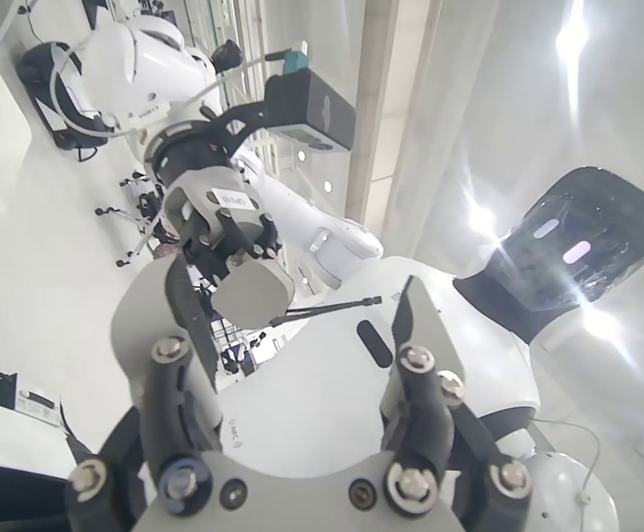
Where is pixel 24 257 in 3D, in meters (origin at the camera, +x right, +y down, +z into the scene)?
(-1.465, -0.043, 1.358)

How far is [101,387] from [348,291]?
1897mm

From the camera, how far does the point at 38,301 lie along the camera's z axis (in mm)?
1363

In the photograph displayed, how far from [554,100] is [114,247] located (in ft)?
15.271

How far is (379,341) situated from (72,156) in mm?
2973

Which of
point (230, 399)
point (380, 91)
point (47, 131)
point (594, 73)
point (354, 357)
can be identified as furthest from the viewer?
point (380, 91)

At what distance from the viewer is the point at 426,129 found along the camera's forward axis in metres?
4.952

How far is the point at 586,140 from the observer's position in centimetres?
317.4

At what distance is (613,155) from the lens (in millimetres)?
2999

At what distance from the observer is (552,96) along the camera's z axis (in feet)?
10.905

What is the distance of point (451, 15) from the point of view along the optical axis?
3969mm

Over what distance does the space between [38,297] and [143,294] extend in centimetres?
186.4

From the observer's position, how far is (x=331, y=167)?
6447 millimetres

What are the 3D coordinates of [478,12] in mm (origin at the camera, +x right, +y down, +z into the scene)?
(1860, -3007, 3663)

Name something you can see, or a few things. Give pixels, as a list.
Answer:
- zip tie (324, 311)

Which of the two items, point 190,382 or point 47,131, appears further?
point 47,131

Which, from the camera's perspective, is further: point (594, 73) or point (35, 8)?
point (594, 73)

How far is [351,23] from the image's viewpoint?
4728 mm
